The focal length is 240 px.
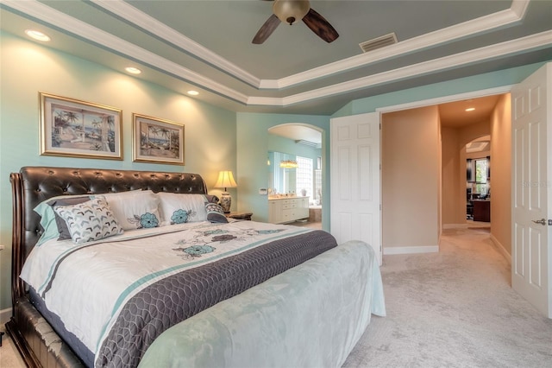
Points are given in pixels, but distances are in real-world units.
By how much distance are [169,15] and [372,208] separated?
11.2 ft

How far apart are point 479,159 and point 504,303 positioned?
855 cm

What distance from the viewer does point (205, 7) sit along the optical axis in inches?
88.5

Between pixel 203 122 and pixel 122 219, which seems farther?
pixel 203 122

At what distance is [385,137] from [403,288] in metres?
2.80

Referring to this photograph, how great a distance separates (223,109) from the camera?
4.36m

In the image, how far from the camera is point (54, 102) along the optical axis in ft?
8.08

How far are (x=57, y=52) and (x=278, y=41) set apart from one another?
7.58 ft

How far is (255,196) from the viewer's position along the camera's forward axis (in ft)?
15.4

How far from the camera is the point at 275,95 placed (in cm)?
414

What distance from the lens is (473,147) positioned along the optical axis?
8922 millimetres

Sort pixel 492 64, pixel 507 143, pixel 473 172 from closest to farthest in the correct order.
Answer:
1. pixel 492 64
2. pixel 507 143
3. pixel 473 172

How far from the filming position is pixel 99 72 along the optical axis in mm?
2791

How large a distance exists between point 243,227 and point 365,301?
1.24m

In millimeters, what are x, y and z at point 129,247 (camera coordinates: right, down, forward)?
(-999, 433, 1658)

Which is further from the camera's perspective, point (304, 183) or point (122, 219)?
point (304, 183)

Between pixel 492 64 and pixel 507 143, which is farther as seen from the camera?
pixel 507 143

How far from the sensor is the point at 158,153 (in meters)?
3.35

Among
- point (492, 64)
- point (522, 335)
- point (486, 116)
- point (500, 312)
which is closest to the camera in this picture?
point (522, 335)

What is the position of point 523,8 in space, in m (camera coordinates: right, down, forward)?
(2.16, -1.53, 2.11)

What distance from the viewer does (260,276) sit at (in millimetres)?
1415

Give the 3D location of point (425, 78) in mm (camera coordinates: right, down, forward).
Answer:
(1951, -1377, 3164)

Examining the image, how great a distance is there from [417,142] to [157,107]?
4.43m
